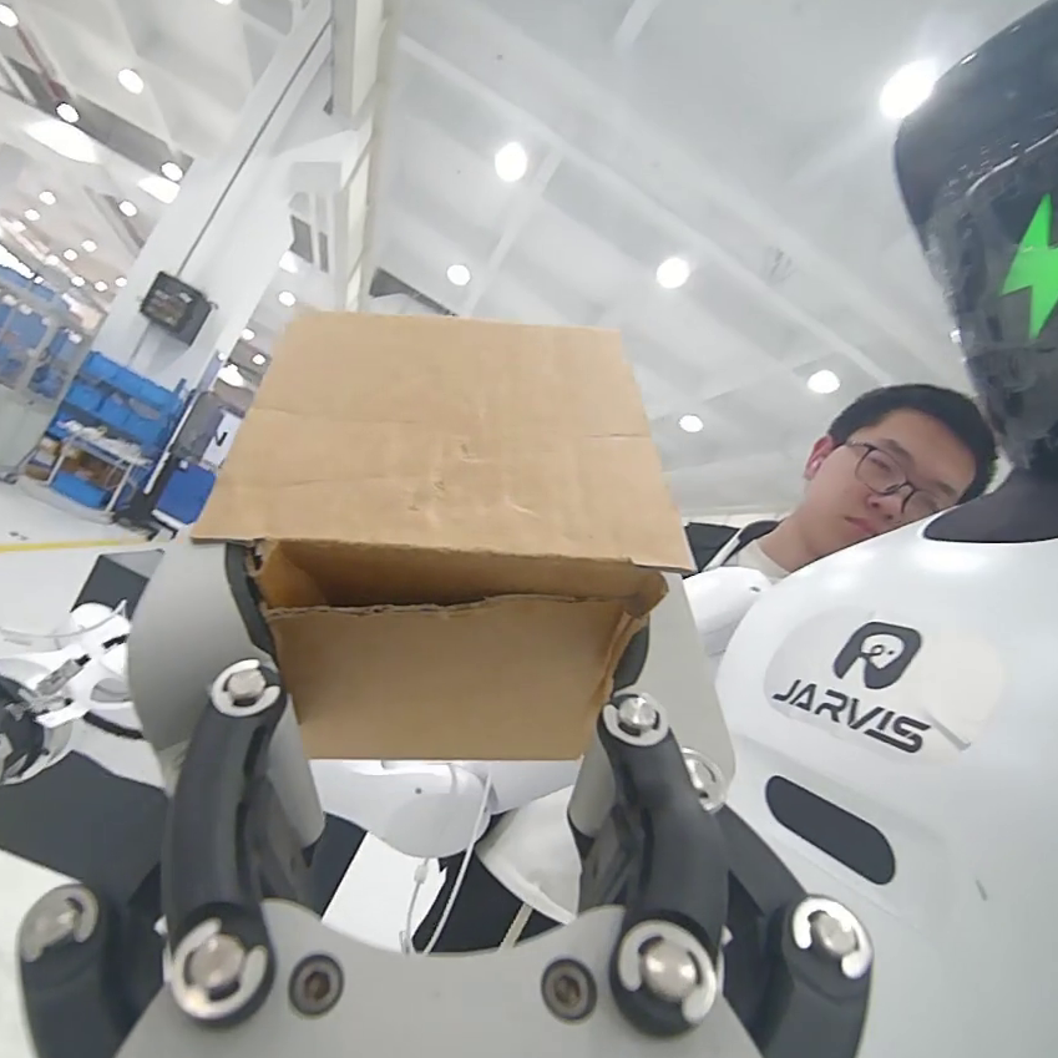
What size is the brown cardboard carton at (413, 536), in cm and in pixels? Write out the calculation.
Physical size ≈ 8.4 cm
Edge pixels: (192, 534), (684, 540)
Apparent size = √((684 − 192)² + (540 − 534)²) = 492 px
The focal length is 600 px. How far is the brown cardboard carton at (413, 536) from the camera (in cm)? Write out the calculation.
Depth = focal length × physical size ÷ apparent size = 600 × 8.4 ÷ 492 = 10.2 cm
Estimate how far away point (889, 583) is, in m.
0.266
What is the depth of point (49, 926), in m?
0.068
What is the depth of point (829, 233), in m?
4.175
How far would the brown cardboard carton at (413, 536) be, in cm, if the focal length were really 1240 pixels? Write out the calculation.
Depth = focal length × physical size ÷ apparent size = 1240 × 8.4 ÷ 492 = 21.2 cm
